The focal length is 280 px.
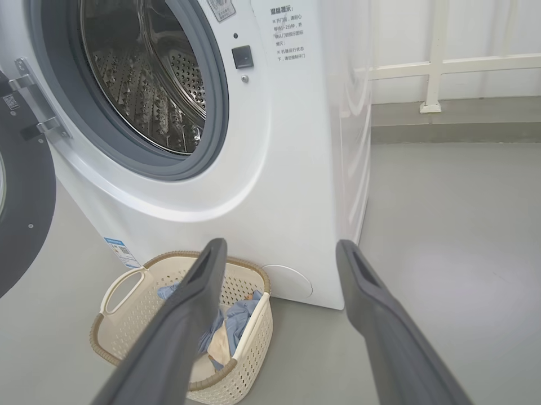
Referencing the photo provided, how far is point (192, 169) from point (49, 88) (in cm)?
27.9

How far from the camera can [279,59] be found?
29.2 cm

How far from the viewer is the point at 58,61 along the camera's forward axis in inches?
17.89

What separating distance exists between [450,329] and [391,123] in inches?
31.94

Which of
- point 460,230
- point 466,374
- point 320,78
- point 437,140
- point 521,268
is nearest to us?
point 320,78

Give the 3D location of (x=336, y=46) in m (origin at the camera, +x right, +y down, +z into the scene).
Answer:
(0.069, -0.165, 0.305)

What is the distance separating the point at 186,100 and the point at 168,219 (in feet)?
1.19

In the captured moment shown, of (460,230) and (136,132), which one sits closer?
(136,132)

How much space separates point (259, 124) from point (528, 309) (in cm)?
56.7

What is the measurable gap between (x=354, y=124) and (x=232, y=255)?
0.32 meters

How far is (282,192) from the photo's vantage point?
39.1 centimetres

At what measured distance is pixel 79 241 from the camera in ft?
3.16

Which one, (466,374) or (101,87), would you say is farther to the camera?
(101,87)

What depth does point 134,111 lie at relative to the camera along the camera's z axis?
70.4 centimetres

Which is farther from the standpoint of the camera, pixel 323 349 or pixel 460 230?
pixel 460 230

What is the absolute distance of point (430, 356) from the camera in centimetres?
5.9

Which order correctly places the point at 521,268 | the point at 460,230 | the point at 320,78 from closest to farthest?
the point at 320,78, the point at 521,268, the point at 460,230

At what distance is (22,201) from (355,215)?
60.9 cm

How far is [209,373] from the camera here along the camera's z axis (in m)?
0.47

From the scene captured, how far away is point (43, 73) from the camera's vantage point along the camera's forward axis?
45.2 centimetres

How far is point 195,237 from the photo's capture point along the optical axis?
1.764ft

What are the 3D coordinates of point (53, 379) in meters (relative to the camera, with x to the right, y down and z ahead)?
(-0.452, 0.369, 0.533)

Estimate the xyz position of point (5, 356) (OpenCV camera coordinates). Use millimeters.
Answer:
(-631, 364, 605)
